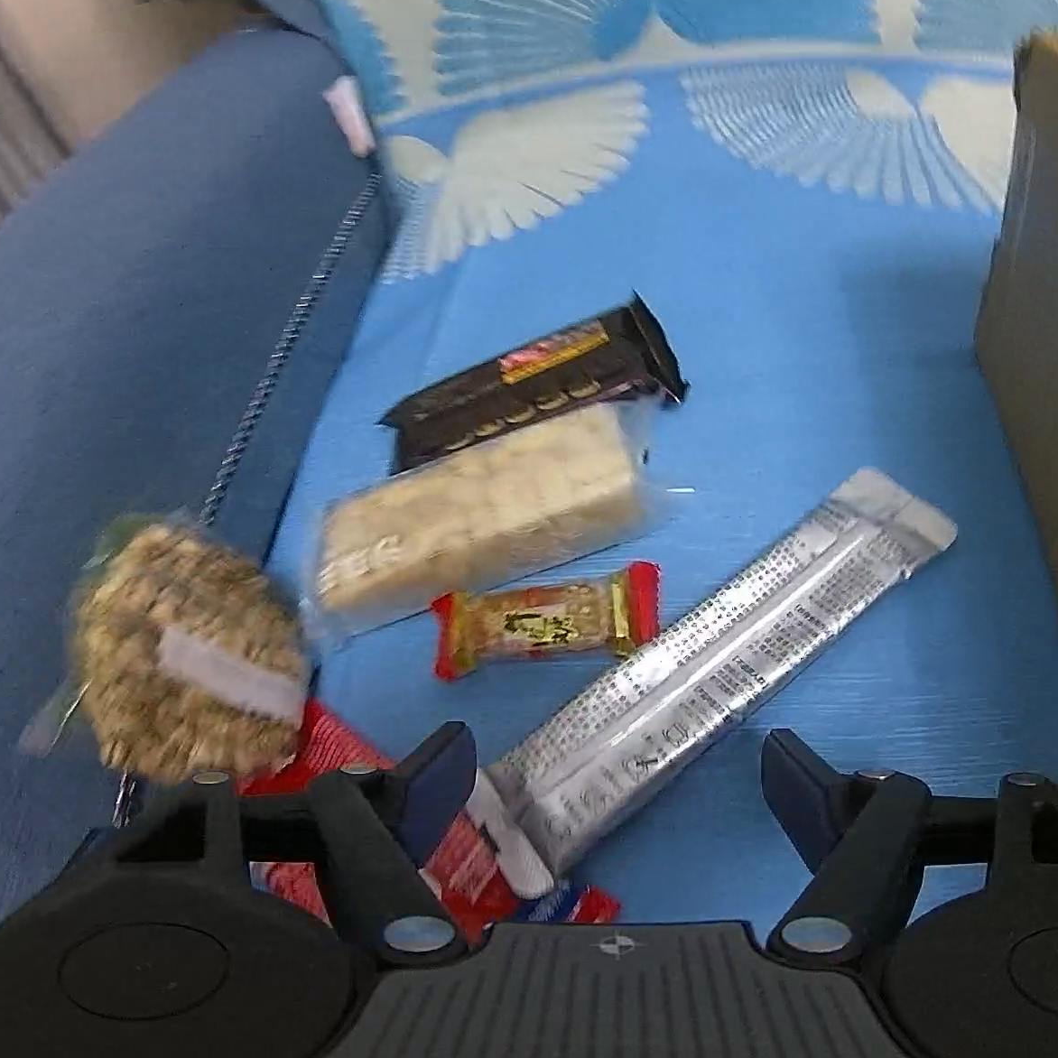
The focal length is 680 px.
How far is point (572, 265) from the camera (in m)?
0.295
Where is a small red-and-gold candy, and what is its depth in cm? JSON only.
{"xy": [547, 627], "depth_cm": 19.6}
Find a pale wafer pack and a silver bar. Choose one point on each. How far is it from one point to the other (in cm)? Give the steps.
Pale wafer pack: pixel (482, 517), depth ~ 20.1 cm
Silver bar: pixel (717, 662), depth ~ 18.3 cm
Difference across the image ~ 7.9 cm
Depth difference = 20.1 - 18.3 = 1.8 cm
Distance = sqrt(difference across the image**2 + depth difference**2) = sqrt(7.9**2 + 1.8**2) = 8.1 cm
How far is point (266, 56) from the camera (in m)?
0.266
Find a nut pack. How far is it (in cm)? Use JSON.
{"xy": [189, 662], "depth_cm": 16.4}
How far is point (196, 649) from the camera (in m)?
0.168
